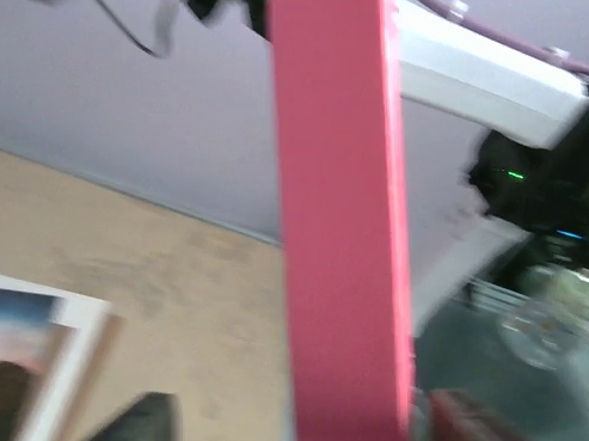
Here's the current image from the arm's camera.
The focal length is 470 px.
[INFO] finger alignment to the pink bar at (335,38): 0.2 inches right; 2.8 inches up
[INFO] gripper approach distance the pink bar at (335,38): 0.5 inches
